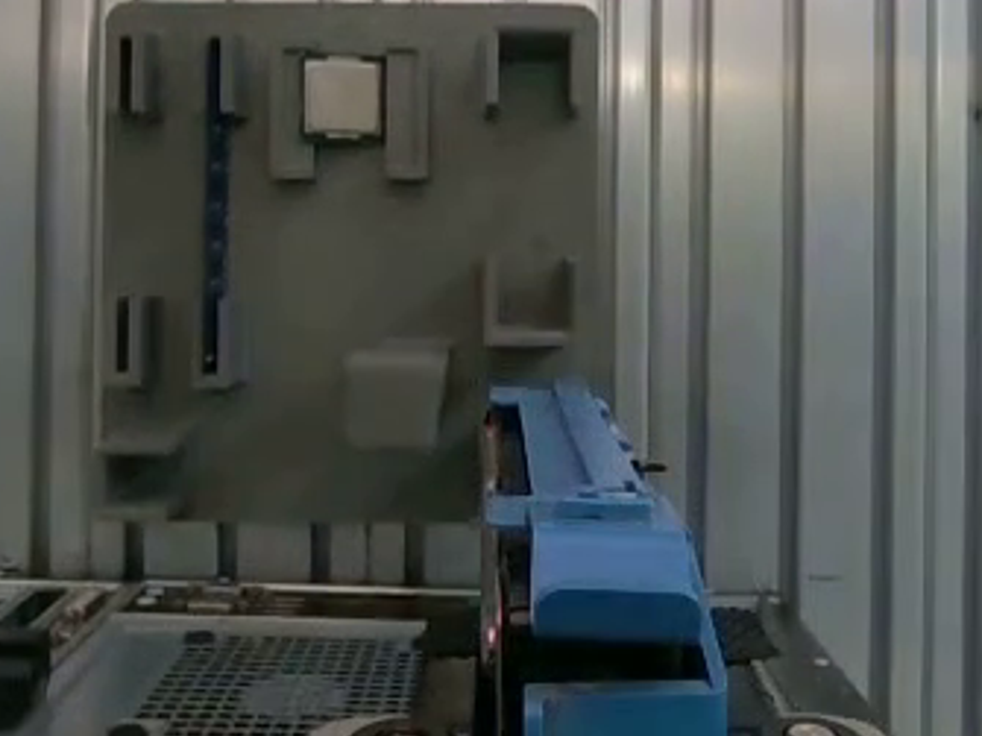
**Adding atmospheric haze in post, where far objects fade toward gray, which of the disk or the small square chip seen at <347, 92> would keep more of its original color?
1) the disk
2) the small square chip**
1

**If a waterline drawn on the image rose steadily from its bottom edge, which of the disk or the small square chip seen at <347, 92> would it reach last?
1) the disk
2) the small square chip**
2

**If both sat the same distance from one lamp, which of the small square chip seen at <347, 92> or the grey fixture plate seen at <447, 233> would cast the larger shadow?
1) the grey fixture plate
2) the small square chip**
1

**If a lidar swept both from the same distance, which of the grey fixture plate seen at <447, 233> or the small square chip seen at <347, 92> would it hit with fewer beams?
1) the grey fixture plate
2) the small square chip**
2

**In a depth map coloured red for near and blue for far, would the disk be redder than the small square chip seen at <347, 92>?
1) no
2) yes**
2

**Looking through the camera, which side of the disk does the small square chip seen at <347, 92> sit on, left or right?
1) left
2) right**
1

